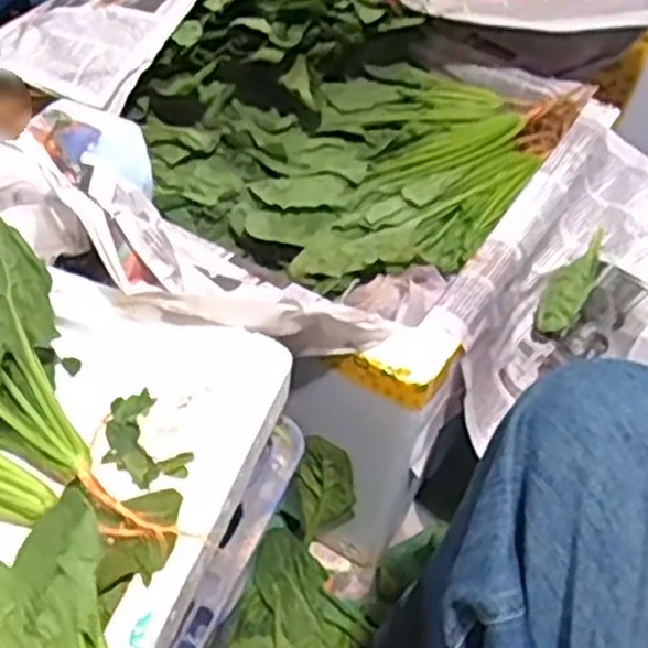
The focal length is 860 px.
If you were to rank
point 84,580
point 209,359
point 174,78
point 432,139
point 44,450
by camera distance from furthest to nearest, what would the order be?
1. point 432,139
2. point 174,78
3. point 209,359
4. point 44,450
5. point 84,580

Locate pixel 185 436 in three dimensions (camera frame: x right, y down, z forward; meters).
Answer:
(-0.090, 0.074, 0.553)

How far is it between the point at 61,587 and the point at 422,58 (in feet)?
2.43

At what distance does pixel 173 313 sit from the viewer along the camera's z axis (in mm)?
578

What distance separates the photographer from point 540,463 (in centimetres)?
46.7

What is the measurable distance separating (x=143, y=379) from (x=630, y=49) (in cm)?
74.4

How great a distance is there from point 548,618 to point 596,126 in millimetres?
566

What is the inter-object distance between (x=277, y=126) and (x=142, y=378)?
37.1cm

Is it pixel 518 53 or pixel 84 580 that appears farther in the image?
pixel 518 53

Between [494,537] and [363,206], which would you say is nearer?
[494,537]

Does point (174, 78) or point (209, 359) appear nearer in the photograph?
point (209, 359)

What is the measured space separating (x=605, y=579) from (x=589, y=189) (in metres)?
0.52

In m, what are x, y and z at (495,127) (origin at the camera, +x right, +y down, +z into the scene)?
(0.173, -0.199, 0.887)

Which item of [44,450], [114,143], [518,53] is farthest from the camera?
[518,53]

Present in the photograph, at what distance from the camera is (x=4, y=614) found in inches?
15.29

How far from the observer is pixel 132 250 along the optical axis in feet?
1.84

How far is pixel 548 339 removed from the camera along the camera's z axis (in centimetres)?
79.6

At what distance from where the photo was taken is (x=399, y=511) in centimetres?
81.3

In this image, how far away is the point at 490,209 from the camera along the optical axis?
2.797ft

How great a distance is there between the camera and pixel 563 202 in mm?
813

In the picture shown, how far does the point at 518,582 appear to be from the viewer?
1.516 feet

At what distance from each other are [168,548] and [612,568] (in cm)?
23.6

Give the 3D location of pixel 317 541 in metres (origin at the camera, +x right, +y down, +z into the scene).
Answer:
(-0.006, 0.222, 0.868)
